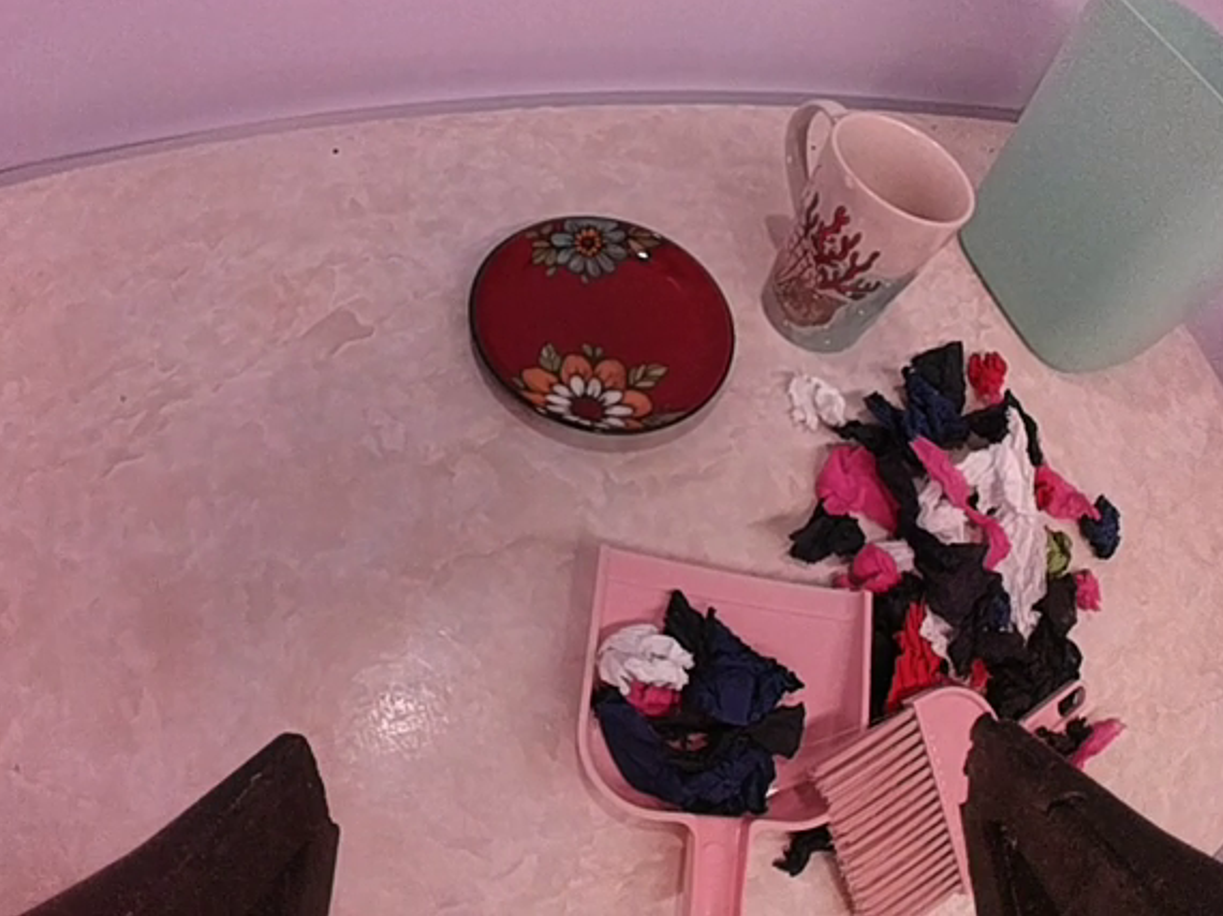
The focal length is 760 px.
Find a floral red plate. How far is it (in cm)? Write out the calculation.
Position in the image: (599, 322)
Edges: (473, 326), (732, 326)
Size in the image = 732 − 473 = 259 px
Actual size ≈ 15.7 cm
Depth = focal length × actual size / size in the image = 760 × 15.7 / 259 = 46.1 cm
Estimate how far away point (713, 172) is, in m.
0.57
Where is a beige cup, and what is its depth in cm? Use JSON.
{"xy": [852, 198], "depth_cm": 38.5}
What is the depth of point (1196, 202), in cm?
38.1
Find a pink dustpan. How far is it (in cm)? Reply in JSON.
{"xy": [809, 627], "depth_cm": 36.7}
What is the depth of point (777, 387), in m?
0.47
